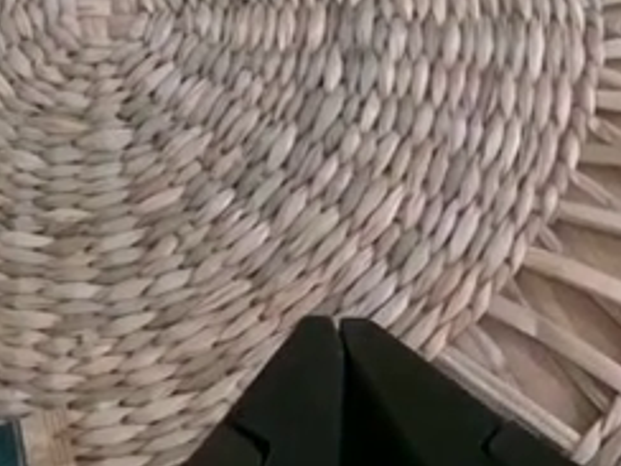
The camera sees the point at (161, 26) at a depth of 22 cm.
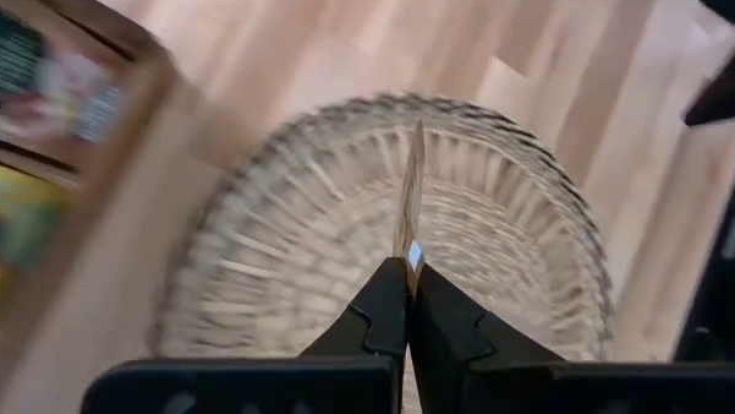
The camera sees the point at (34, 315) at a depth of 23 cm.
